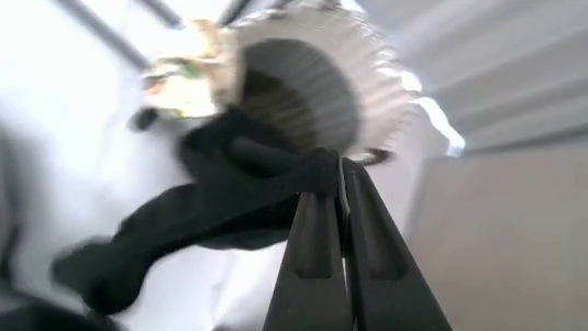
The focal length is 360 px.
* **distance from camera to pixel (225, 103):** 55 cm
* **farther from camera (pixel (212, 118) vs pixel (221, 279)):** pixel (221, 279)
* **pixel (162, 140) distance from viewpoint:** 92 cm
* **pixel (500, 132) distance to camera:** 154 cm
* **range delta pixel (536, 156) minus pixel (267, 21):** 61 cm
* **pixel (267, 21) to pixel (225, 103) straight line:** 19 cm
